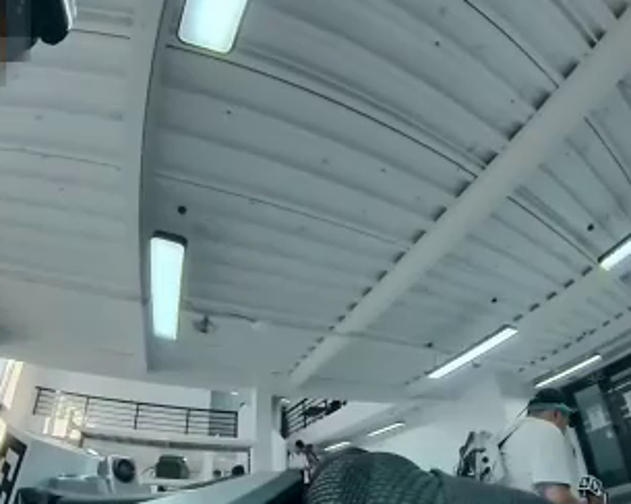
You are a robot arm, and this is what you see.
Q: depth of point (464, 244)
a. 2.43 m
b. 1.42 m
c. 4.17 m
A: a
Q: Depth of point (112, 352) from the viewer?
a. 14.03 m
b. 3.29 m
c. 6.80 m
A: b
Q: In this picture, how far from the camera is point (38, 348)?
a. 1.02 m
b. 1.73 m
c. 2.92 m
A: c
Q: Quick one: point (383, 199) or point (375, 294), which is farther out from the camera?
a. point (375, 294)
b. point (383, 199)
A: a
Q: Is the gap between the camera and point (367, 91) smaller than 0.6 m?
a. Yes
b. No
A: b
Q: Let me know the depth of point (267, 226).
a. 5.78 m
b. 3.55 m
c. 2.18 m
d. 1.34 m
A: c
